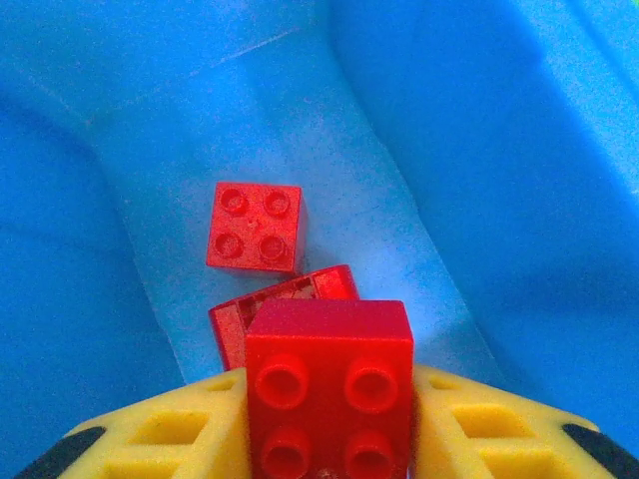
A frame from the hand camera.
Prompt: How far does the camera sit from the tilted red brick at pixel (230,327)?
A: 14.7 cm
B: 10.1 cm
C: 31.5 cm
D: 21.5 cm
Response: A

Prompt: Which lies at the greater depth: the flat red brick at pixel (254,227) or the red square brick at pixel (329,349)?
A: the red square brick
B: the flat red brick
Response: B

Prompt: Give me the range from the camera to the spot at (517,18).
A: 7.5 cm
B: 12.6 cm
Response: A

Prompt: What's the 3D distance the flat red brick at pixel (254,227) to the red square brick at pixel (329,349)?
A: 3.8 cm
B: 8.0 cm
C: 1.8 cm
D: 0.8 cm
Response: B

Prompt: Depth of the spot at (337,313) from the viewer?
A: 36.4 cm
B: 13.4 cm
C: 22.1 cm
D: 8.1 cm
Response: D

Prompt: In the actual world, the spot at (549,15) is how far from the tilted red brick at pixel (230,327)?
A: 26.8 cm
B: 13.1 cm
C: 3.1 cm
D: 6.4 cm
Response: B

